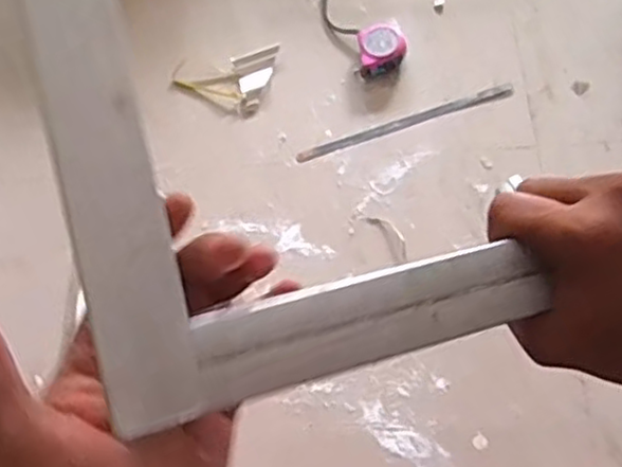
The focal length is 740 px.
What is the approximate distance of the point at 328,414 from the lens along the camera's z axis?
0.840m

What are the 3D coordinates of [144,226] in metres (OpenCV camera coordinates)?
(-0.061, -0.003, 0.281)

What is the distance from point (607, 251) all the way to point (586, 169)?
711 mm

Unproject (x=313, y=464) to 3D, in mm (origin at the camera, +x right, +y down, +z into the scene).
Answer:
(5, 252, 820)

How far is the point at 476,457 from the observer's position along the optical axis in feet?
2.647

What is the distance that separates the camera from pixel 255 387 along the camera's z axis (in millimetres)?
286

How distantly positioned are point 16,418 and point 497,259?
19.7 centimetres

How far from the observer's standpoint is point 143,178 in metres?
0.283

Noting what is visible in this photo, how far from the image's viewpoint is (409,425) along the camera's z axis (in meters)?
0.826

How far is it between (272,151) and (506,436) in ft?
1.542

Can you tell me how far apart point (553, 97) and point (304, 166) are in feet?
1.171

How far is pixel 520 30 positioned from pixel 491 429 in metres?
0.575

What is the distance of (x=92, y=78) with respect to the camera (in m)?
0.282

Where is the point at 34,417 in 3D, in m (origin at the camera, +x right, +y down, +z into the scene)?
(-0.099, 0.067, 0.278)

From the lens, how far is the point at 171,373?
10.88 inches

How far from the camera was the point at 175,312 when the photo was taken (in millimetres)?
280

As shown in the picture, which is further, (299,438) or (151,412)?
(299,438)

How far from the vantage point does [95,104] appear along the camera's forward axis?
0.921ft

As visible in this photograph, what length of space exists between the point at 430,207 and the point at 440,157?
0.243ft
